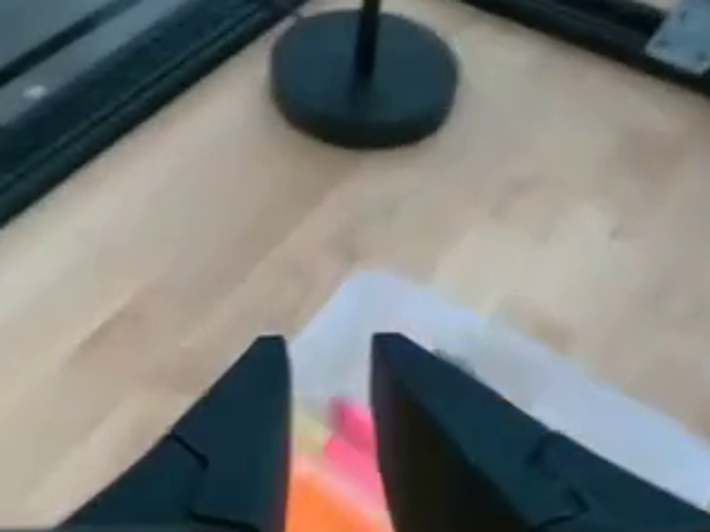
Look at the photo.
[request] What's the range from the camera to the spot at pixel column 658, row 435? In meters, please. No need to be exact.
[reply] 0.47
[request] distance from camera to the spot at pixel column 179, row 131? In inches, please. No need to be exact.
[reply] 24
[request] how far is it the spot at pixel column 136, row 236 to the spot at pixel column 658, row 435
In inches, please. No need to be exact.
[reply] 14
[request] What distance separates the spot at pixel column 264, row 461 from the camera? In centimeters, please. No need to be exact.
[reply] 7
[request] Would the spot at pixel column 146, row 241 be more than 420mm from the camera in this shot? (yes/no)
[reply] Yes.
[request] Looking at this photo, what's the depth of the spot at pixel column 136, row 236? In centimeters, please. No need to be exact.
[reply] 53
